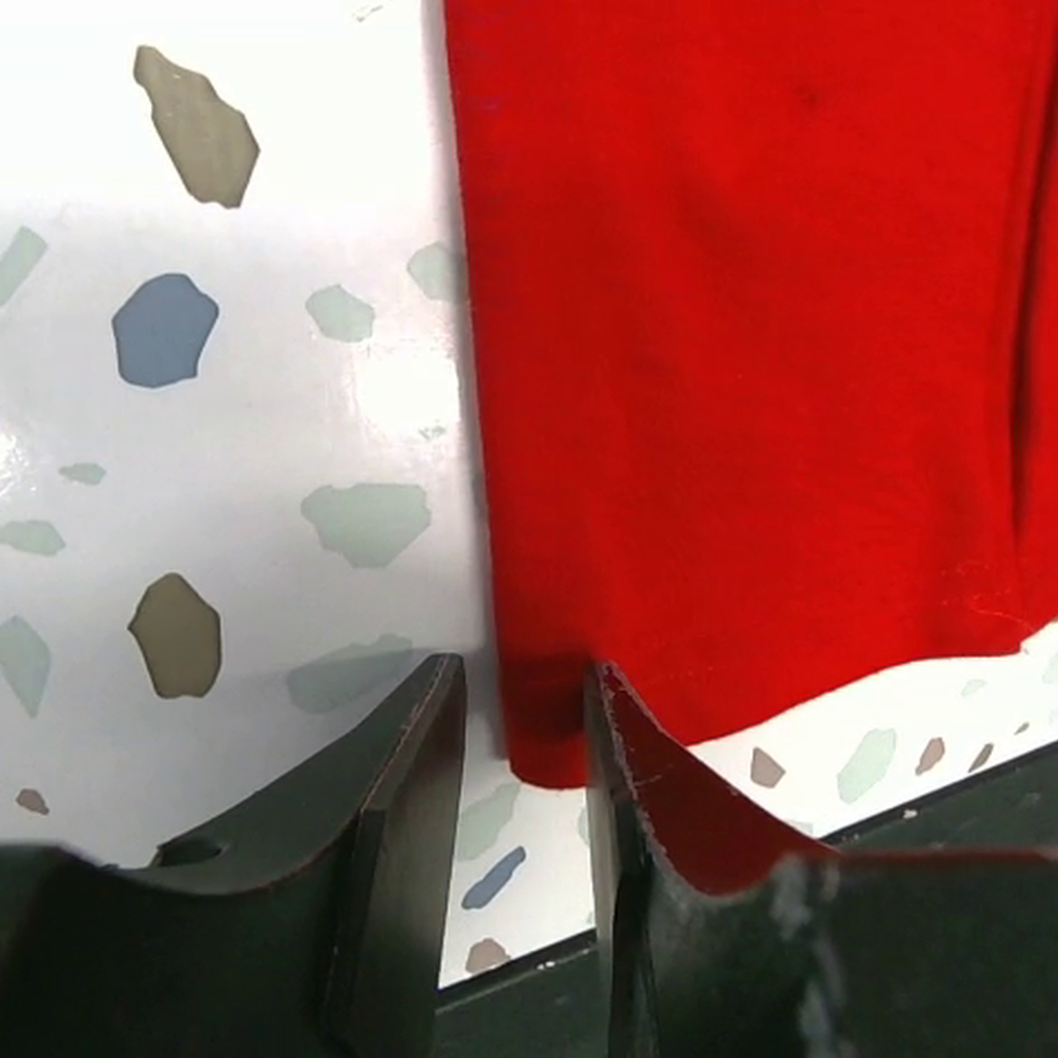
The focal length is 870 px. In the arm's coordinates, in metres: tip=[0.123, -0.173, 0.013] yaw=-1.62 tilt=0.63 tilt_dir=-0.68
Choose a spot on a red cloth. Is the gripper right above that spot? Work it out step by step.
Red cloth: pixel (869, 288)
Where the gripper would land: (511, 662)
Gap right in the image ≈ 0.071 m
Gap up in the image ≈ 0.062 m
Image right, in the arm's axes = (cos(yaw), sin(yaw)) = (cos(-1.62), sin(-1.62)) = (-0.049, -0.999)
Image up, in the arm's axes = (-sin(yaw), cos(yaw)) = (0.999, -0.049)
Move = gap right × image right + gap up × image up = 0.071 × (-0.049, -0.999) + 0.062 × (0.999, -0.049) = (0.058, -0.074) m
New position = tip + move = (0.123, -0.173) + (0.058, -0.074) = (0.181, -0.247) m
Length of the move = √(0.058² + (-0.074)²) = 0.094 m
Lined up (within 0.02 m)? 0.094 ≥ 0.02, so no
